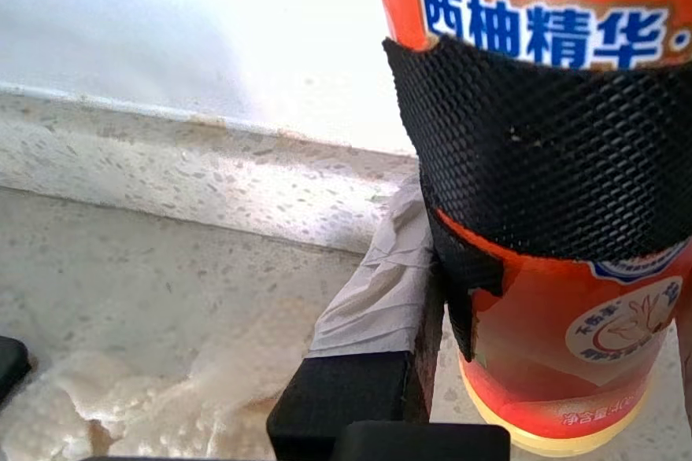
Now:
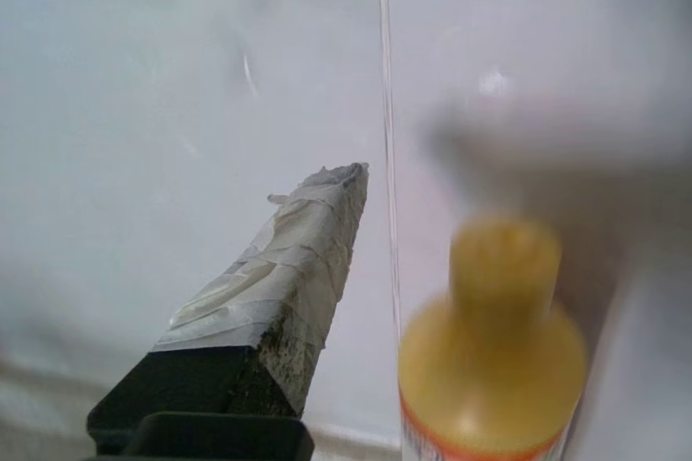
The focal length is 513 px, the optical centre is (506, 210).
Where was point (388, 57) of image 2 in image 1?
out of view
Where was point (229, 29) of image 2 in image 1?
out of view
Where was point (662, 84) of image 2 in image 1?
out of view
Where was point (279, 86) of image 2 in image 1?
out of view
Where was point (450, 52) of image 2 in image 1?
out of view
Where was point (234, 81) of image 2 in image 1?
out of view
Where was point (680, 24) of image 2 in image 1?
out of view
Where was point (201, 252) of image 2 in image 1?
out of view
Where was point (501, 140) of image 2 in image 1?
out of view
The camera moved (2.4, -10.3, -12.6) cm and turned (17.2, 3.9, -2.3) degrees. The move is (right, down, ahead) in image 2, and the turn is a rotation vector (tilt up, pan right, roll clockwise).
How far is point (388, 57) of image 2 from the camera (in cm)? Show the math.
In image 1: out of view, so can't triangulate
Depth by eye ≈ 14.2 cm
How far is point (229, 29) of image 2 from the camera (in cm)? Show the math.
In image 1: out of view, so can't triangulate
Depth by eye ≈ 14.7 cm
